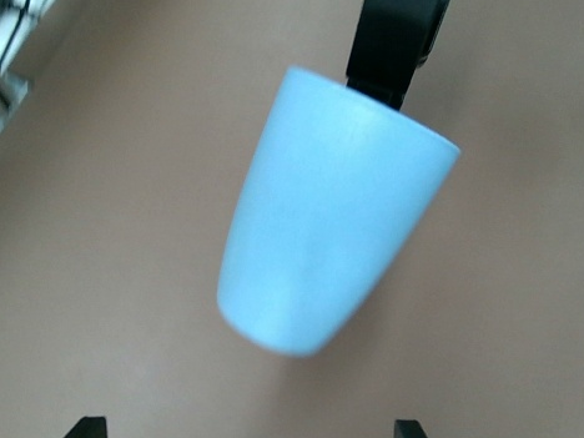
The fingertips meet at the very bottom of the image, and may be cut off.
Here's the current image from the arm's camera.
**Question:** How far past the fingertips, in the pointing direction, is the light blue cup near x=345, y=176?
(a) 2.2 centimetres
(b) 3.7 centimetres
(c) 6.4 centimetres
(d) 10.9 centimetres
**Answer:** c

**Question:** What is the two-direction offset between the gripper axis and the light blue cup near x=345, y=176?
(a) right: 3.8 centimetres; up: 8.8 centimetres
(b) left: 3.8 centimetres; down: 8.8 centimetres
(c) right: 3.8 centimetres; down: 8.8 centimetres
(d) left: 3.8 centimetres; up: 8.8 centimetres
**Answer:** a

